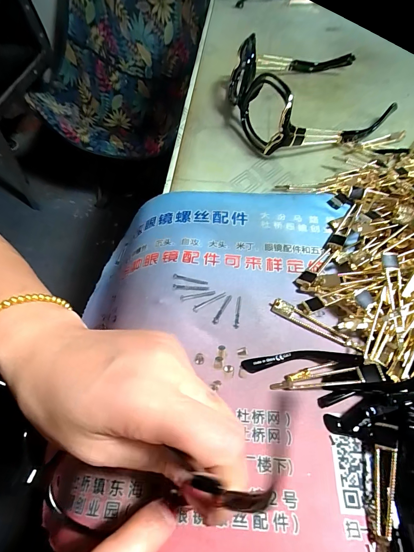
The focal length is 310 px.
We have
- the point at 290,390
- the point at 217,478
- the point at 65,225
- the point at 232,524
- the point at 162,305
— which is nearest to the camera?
the point at 217,478

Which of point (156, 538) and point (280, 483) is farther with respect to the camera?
point (280, 483)

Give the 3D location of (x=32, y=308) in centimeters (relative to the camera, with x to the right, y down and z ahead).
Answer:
(-10.8, 2.0, 19.1)

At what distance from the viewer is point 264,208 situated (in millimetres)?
265

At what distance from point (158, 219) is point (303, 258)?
12.8cm

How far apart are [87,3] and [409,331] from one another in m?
1.311

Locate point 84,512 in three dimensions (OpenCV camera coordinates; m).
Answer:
(-0.066, 0.128, 0.166)

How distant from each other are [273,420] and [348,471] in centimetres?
4.7

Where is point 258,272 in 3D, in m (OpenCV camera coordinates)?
(0.039, -0.002, 0.237)

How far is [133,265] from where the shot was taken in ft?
0.840

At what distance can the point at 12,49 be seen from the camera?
1.077 metres

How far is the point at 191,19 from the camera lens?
998mm

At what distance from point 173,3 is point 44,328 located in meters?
1.275

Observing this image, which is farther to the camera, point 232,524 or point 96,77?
point 96,77

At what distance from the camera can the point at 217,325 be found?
21.5 cm

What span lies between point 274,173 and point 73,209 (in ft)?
3.847

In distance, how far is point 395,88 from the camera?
1.219 feet

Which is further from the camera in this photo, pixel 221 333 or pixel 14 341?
pixel 221 333

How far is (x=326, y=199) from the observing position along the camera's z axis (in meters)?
0.272

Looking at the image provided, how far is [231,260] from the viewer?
0.240 meters

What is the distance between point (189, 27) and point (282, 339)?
4.021 feet

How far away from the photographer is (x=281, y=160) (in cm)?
30.9

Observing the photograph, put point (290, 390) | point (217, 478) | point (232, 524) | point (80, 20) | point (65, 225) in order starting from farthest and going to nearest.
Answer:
point (65, 225) → point (80, 20) → point (290, 390) → point (232, 524) → point (217, 478)
